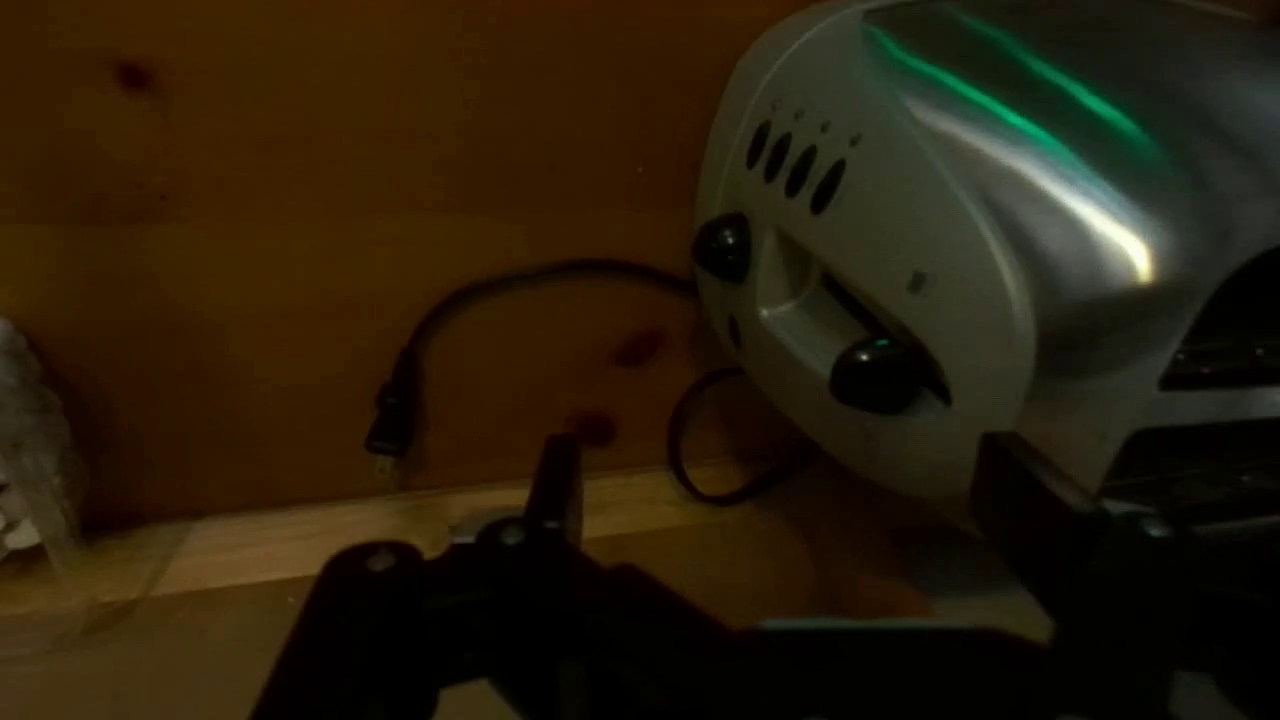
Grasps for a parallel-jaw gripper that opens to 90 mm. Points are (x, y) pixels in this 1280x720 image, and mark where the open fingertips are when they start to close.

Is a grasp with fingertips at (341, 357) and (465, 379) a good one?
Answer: No

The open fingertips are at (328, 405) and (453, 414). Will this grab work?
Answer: Yes

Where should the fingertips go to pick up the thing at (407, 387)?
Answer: [[346, 401], [439, 410]]

